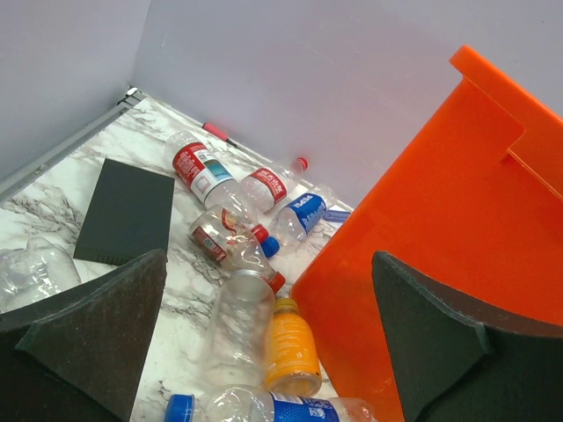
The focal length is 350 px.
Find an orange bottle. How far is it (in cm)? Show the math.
Pixel: (294, 368)
Edges: (270, 345), (315, 349)
Apparent size = sqrt((315 - 270)**2 + (349 - 345)**2) = 45 px
Actual size ~ 5.2 cm
Distance from the camera = focal length * actual size / apparent size = 350 * 5.2 / 45 = 40.4 cm
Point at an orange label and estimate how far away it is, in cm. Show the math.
Pixel: (292, 351)
Edges: (270, 349), (314, 344)
Apparent size = sqrt((314 - 270)**2 + (349 - 344)**2) = 44 px
Actual size ~ 5.2 cm
Distance from the camera = focal length * actual size / apparent size = 350 * 5.2 / 44 = 41.4 cm
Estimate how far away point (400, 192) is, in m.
0.365
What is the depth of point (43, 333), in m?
0.073
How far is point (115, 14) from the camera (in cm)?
51.7
